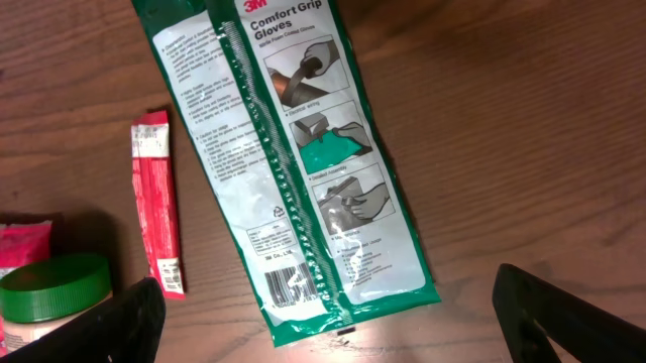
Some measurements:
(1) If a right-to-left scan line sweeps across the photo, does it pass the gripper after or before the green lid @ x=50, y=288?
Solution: before
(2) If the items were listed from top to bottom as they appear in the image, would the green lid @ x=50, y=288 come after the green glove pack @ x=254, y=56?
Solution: yes
